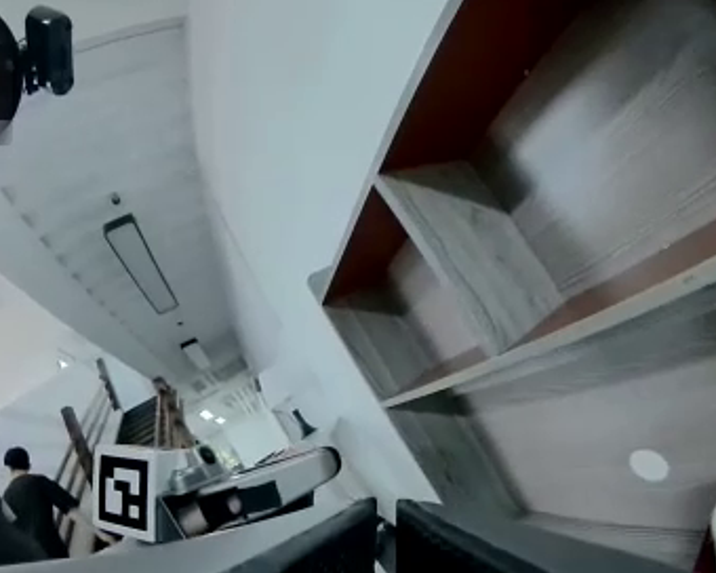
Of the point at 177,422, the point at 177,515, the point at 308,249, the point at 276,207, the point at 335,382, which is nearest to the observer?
the point at 177,515

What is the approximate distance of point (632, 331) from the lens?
247 millimetres

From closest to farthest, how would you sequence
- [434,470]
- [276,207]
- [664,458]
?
[664,458]
[434,470]
[276,207]

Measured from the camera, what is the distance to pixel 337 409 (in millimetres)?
1296

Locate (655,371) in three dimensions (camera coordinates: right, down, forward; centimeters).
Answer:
(29.7, 7.2, 23.2)

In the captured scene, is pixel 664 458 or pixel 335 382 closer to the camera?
pixel 664 458

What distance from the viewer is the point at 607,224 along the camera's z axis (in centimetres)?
24.9

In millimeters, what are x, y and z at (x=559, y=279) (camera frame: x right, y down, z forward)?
(215, -15, 307)

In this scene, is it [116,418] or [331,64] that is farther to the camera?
[116,418]

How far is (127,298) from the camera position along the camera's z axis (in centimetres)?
263.6

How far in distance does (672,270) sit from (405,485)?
1093 millimetres

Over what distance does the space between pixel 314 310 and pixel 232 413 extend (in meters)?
3.880

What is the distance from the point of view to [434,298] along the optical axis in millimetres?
507

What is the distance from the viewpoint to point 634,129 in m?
0.203

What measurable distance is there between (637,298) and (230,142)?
1.364 meters

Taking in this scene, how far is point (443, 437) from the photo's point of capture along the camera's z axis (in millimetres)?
509

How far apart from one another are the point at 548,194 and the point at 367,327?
369 mm

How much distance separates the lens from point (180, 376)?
4323 millimetres

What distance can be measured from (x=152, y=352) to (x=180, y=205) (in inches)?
92.97

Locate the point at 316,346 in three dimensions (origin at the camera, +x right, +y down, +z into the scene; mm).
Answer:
(-158, 224, 1191)

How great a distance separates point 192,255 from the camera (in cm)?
275.3

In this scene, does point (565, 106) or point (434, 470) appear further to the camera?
point (434, 470)

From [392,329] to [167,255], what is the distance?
260.4cm
